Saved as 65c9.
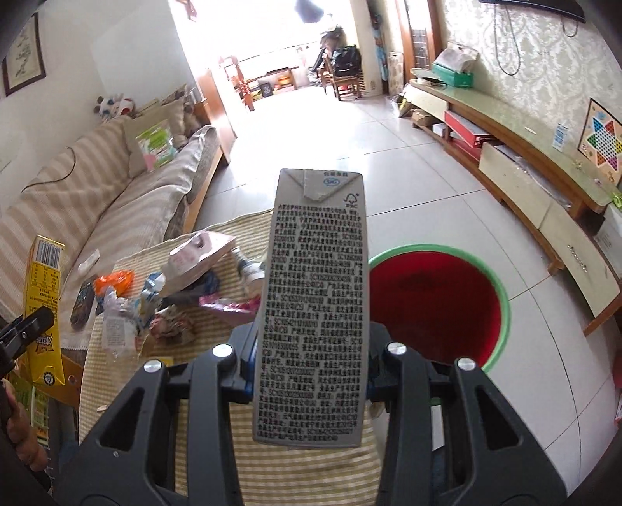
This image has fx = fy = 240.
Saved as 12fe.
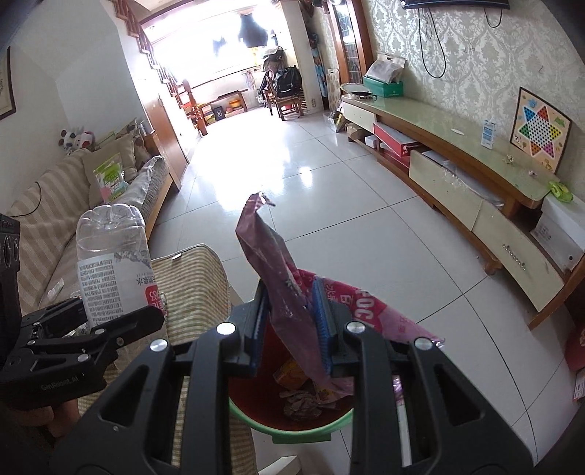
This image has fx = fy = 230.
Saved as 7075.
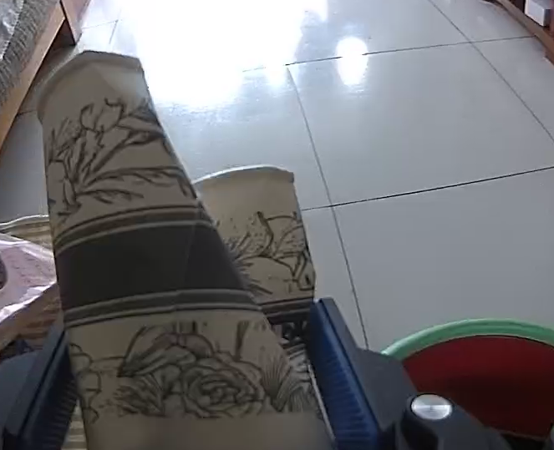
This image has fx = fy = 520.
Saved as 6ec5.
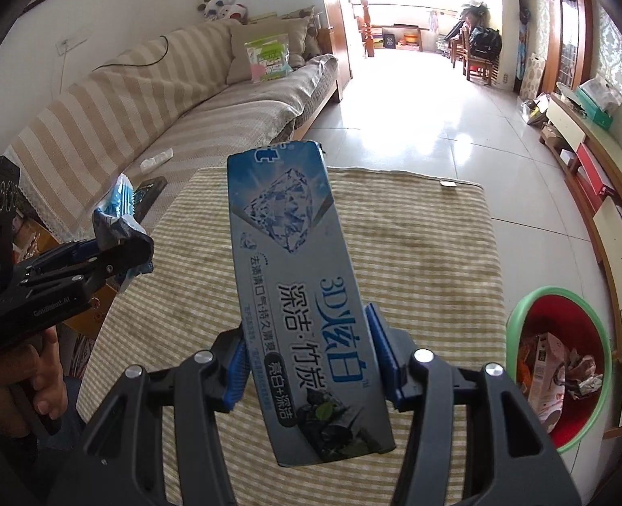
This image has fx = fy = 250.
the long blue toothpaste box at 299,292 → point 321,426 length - 5 cm
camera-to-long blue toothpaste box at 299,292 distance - 9 cm
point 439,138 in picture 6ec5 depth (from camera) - 114 cm
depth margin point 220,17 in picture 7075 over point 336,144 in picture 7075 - 55 cm
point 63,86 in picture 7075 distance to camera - 9 cm
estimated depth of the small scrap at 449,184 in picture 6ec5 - 32 cm
